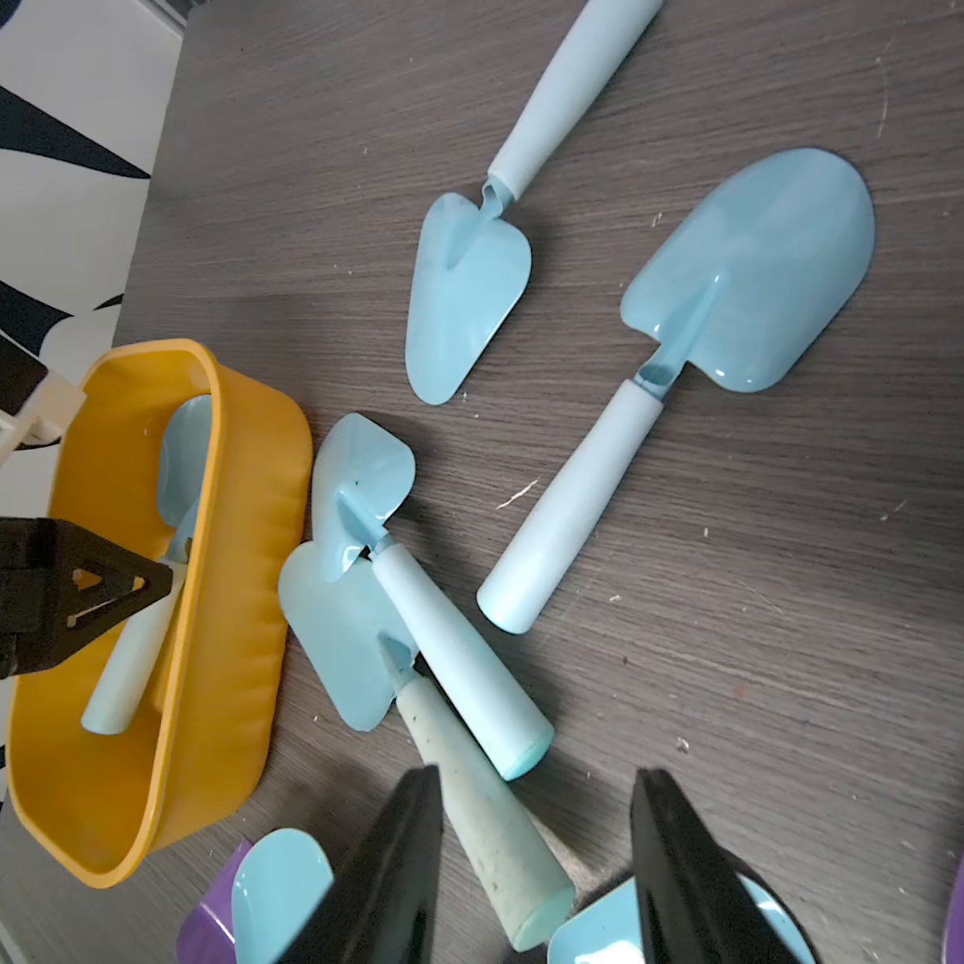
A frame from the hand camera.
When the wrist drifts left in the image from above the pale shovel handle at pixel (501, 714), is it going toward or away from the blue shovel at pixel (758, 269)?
Away from
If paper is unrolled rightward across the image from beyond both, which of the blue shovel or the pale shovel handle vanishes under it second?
The blue shovel
